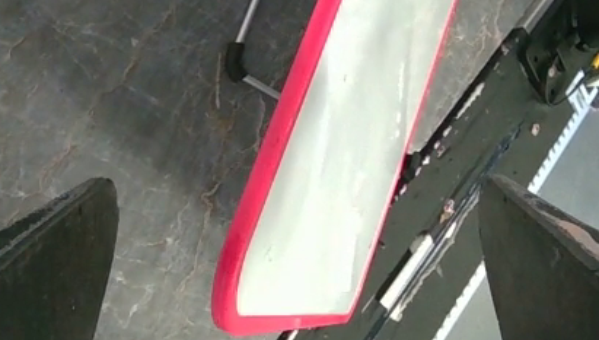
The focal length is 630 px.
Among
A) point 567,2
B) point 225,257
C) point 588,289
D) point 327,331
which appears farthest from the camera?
point 567,2

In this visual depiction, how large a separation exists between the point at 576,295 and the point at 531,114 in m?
0.522

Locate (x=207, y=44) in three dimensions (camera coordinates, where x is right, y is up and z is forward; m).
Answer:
(-0.057, 0.079, 0.389)

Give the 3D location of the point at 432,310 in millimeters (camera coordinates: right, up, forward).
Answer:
(107, -112, 522)

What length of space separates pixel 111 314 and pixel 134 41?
158mm

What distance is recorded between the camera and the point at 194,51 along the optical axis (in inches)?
15.16

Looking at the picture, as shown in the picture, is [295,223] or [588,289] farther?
[295,223]

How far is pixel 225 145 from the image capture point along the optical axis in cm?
40.3

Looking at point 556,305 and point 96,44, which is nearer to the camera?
point 556,305

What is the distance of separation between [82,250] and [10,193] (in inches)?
9.15

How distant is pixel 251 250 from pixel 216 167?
0.776 feet

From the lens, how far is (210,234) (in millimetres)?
404

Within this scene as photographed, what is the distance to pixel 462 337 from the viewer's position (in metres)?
0.547

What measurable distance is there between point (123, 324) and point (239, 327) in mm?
219

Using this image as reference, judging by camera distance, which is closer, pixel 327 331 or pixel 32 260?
pixel 32 260

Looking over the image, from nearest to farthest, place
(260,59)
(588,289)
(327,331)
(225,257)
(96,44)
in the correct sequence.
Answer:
(588,289), (225,257), (96,44), (260,59), (327,331)

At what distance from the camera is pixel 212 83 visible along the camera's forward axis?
0.393m

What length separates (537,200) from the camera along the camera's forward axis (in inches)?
4.85

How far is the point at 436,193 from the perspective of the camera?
0.520 meters

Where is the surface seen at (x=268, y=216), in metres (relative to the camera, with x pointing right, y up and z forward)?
(-0.008, -0.012, 0.173)

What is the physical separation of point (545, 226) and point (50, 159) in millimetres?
294

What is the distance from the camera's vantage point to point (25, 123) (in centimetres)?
33.3

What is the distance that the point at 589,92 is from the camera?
637mm
